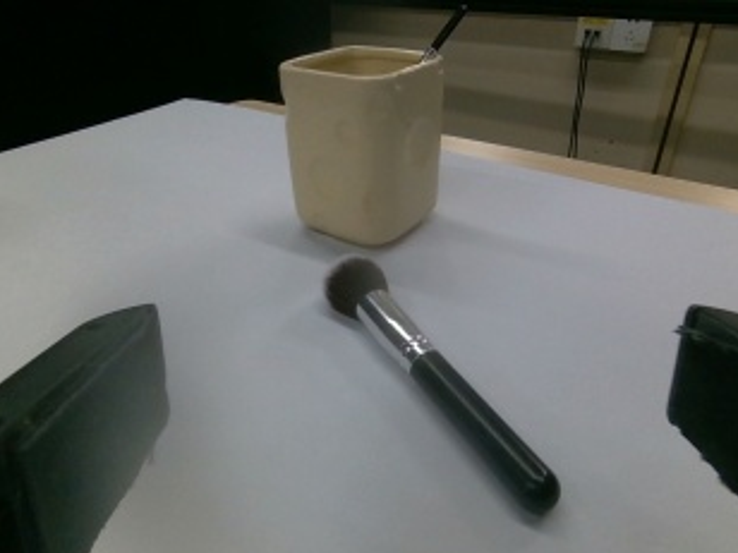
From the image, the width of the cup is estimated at 9.7 centimeters.
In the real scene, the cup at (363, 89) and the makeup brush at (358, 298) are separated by 11.3 centimeters, point to point.
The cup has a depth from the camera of 28.1 centimeters.
